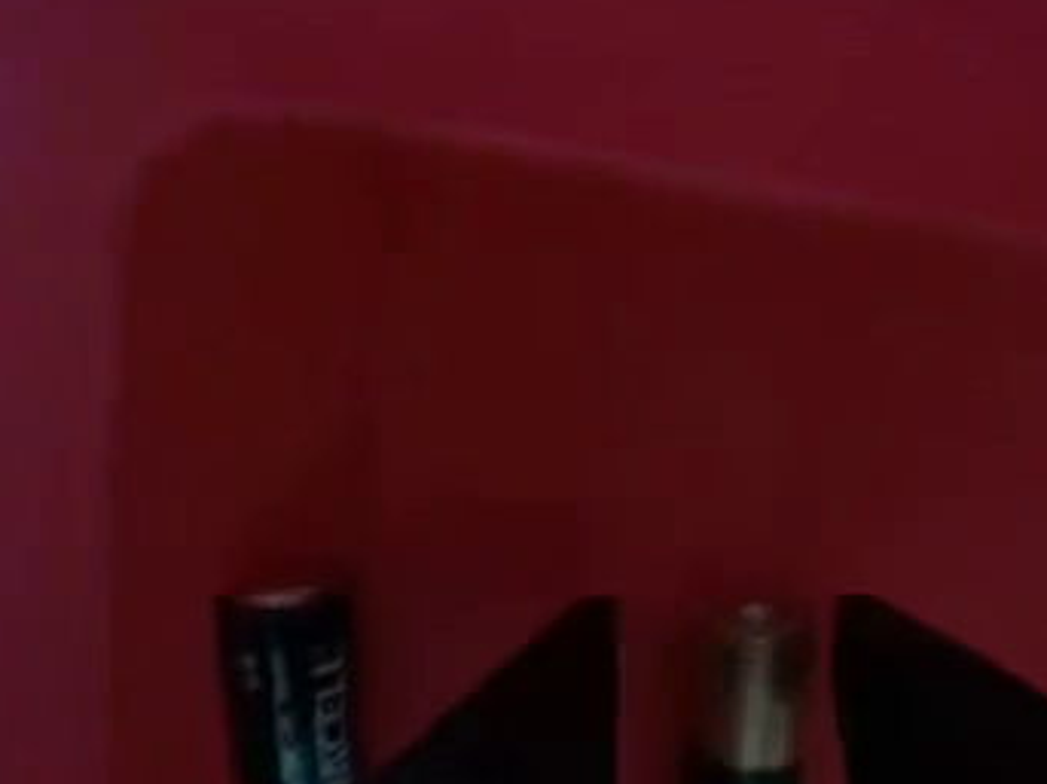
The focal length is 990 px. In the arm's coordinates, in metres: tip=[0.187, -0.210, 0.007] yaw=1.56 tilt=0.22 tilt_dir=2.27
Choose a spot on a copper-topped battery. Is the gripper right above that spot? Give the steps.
Copper-topped battery: pixel (737, 782)
Going straight down, the gripper lands at: (699, 606)
Offset right in the picture ≈ 0.003 m
Offset up in the picture ≈ -0.019 m
Picture right, in the arm's axes = (cos(yaw), sin(yaw)) = (cos(1.56), sin(1.56)) = (0.011, 1.000)
Picture up, in the arm's axes = (-sin(yaw), cos(yaw)) = (-1.000, 0.011)
Move = offset right * picture right + offset up * picture up = 0.003 * (0.011, 1.000) + (-0.019) * (-1.000, 0.011) = (0.019, 0.003) m
Goal = tip + move = (0.187, -0.210) + (0.019, 0.003) = (0.206, -0.207) m
Length of the move = sqrt(0.019^2 + 0.003^2) = 0.019 m
Lined up (within 0.02 m)? 0.019 < 0.02, so yes
